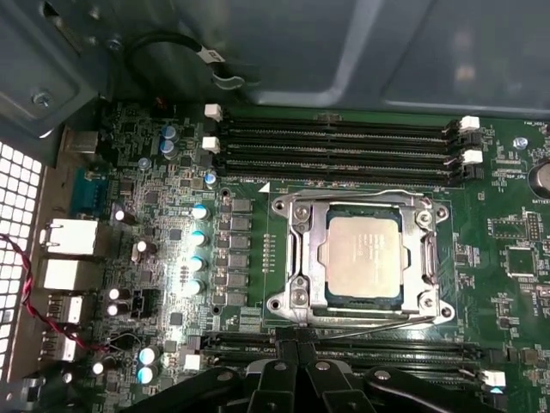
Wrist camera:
* **the cpu cover located at (361, 207) minus point (527, 38) depth:** 4.9 centimetres.
* **depth at point (499, 215):** 19.8 centimetres.
* **point (15, 142)/point (539, 280) closer to camera:** Point (15, 142).
